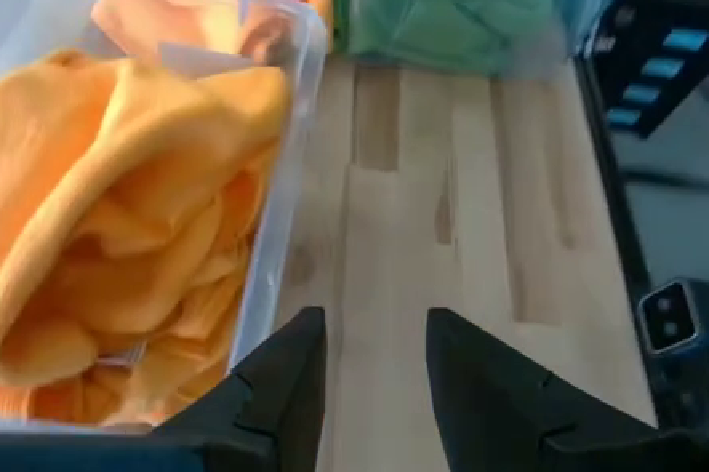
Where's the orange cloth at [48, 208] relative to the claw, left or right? left
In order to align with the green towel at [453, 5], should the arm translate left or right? right
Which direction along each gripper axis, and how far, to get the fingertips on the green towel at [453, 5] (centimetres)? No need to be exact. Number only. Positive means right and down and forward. 9, -10, 39
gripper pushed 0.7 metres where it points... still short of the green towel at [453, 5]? No.
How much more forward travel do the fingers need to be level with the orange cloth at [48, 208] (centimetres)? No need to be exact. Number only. 7
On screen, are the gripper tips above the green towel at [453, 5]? No.
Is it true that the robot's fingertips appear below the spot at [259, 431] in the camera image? No.
